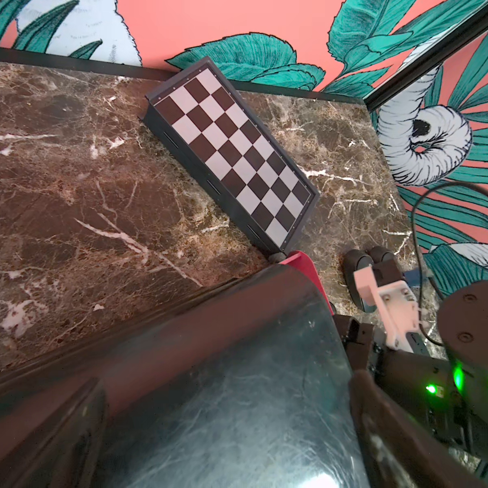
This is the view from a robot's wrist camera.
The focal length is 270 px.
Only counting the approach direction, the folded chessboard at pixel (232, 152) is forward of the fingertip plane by 296 millimeters.
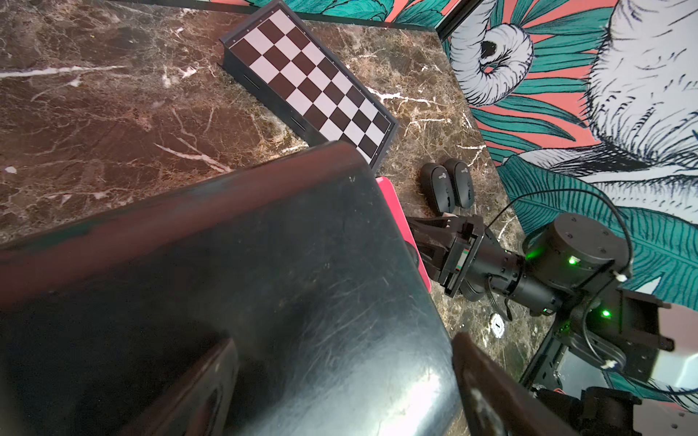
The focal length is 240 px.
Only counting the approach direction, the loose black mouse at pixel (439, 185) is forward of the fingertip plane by 338 millimeters.
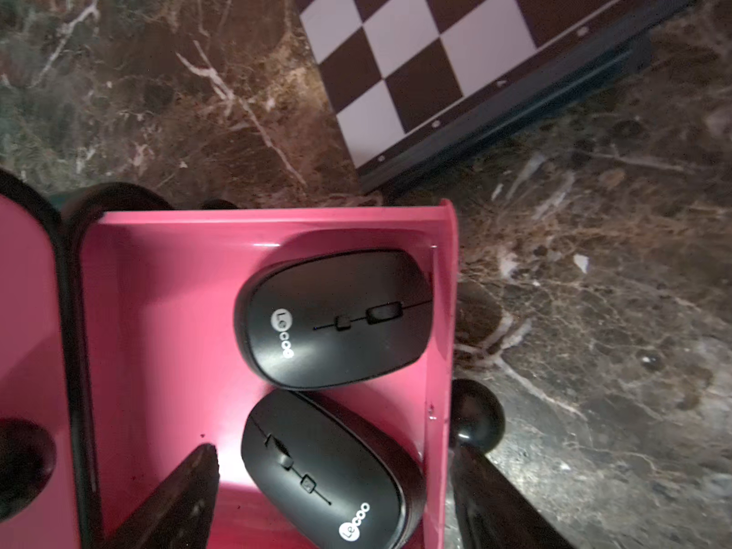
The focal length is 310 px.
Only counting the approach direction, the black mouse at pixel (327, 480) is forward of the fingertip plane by 27 millimeters.
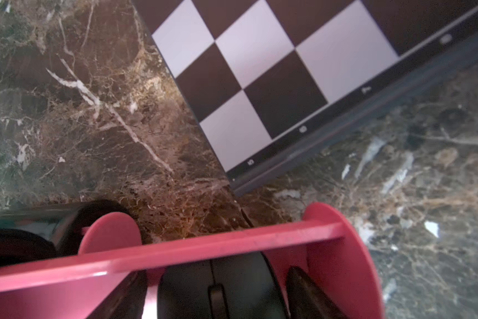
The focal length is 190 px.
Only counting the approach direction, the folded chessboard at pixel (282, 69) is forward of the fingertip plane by 33 millimeters.
